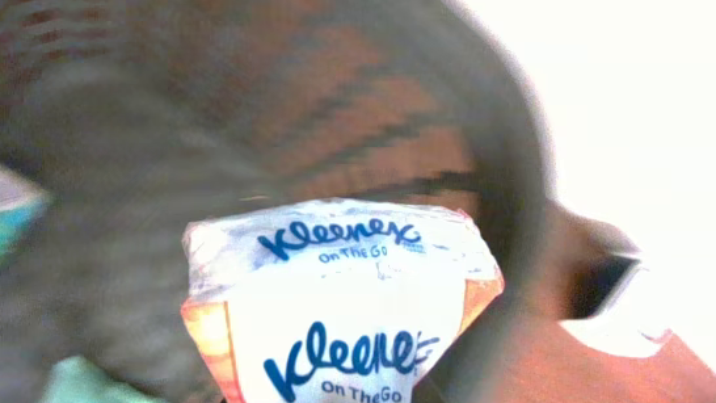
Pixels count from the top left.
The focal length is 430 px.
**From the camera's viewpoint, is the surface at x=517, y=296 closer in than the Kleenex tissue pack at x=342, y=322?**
no

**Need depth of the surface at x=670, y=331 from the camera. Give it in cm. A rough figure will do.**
around 71 cm

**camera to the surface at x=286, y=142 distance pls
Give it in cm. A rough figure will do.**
around 33 cm

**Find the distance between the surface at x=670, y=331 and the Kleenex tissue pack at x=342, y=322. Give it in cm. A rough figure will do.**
around 85 cm

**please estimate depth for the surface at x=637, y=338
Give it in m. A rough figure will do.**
around 0.57 m

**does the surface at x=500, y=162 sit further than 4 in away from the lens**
yes

